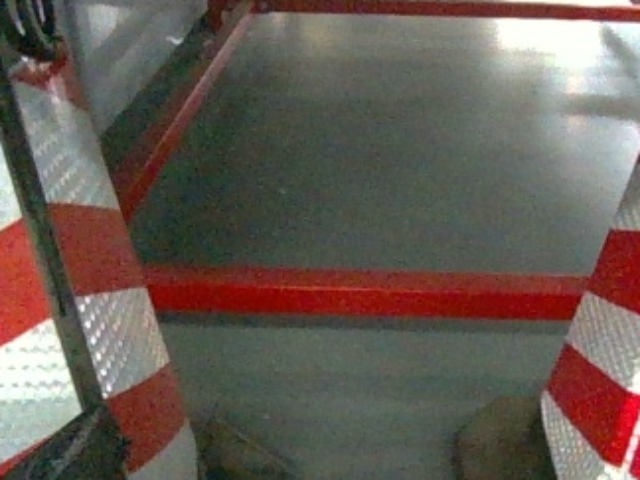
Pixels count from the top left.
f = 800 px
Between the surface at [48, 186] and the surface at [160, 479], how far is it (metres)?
About 0.244m.
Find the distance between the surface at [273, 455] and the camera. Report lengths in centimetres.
About 77.8cm.
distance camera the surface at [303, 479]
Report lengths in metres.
About 0.817m.
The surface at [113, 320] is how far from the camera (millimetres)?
About 518mm.
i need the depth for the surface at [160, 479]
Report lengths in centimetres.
About 58.4cm.
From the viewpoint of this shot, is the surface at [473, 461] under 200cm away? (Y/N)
Y.
